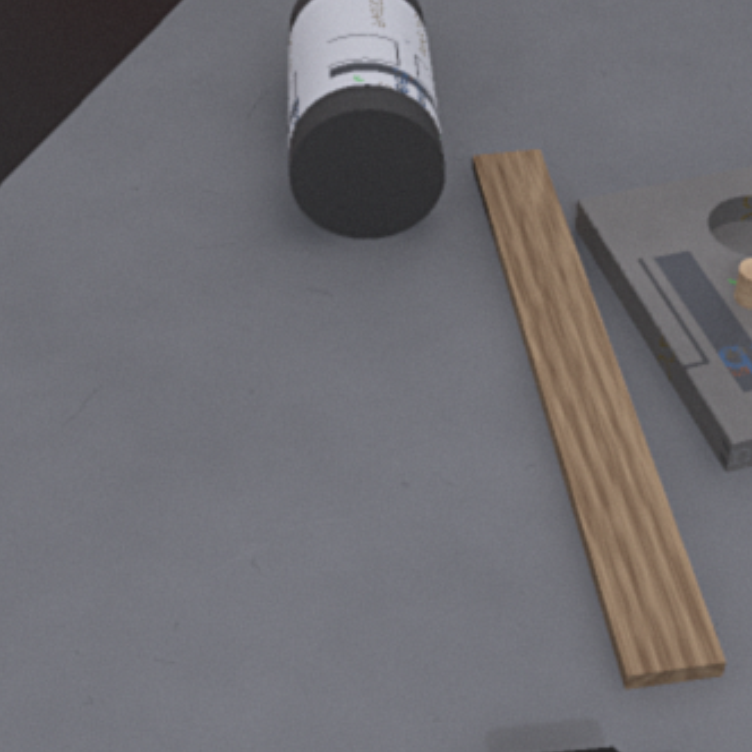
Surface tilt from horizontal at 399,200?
~90 degrees
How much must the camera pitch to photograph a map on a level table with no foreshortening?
~46 degrees
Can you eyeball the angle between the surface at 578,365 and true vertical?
~90 degrees
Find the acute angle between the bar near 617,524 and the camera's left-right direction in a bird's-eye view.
~83 degrees
